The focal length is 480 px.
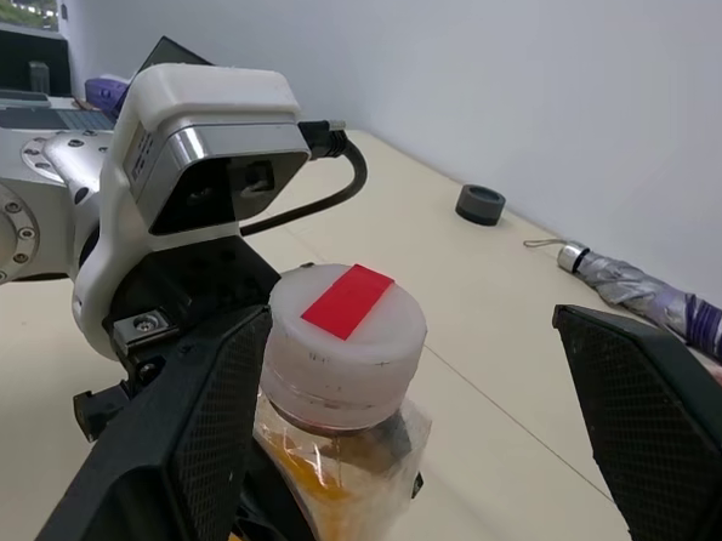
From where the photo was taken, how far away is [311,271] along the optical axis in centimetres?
14.4

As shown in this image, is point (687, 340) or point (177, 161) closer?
point (177, 161)

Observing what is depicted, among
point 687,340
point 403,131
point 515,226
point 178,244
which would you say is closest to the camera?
point 178,244

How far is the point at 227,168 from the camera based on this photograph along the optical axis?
12.4 cm

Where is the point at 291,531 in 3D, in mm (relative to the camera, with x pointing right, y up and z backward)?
(-17, -65, -117)

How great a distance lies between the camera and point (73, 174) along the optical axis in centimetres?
17.6

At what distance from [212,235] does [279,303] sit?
55 mm

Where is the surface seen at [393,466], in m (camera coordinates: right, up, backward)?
(0.009, -0.052, -0.127)

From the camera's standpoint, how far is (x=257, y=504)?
0.116m

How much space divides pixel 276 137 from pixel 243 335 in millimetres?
65

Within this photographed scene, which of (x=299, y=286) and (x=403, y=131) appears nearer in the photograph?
(x=299, y=286)

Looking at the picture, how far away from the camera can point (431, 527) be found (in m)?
0.252

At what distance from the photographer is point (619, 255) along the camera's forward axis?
24.45 inches

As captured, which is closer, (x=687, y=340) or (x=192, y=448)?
(x=192, y=448)

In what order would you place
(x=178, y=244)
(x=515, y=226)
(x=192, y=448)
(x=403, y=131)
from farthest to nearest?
(x=403, y=131) > (x=515, y=226) > (x=178, y=244) > (x=192, y=448)

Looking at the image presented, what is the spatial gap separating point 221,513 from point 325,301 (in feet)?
0.204

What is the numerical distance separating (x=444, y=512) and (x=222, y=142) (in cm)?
23.3

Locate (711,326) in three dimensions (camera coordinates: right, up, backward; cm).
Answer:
(35.4, -5.7, -47.5)

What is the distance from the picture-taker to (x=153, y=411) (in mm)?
63

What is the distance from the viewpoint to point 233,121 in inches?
4.88

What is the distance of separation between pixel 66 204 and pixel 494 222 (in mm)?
564

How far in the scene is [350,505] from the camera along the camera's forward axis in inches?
4.72

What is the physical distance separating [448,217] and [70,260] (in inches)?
20.29
